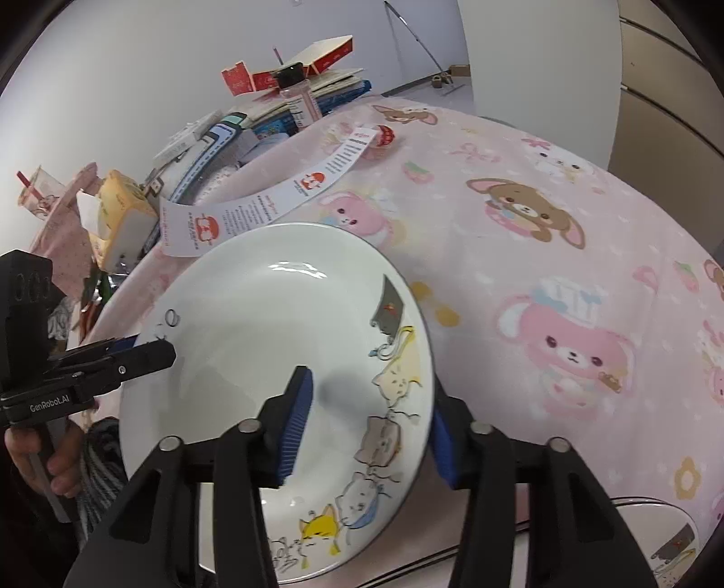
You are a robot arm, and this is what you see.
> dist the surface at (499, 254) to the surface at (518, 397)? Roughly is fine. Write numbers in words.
Eighty-five millimetres
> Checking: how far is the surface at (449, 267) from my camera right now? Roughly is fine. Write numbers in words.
One hundred fifty-five millimetres
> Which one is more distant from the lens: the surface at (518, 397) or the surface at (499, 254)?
The surface at (499, 254)
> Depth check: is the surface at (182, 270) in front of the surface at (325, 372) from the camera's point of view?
No
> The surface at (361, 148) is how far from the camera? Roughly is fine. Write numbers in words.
Two hundred thirty-two millimetres
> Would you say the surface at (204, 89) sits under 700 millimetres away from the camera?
No
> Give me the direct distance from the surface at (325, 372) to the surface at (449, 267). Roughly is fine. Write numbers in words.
Ninety-one millimetres
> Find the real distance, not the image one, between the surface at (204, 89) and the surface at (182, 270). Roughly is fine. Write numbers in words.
Two thousand nine millimetres
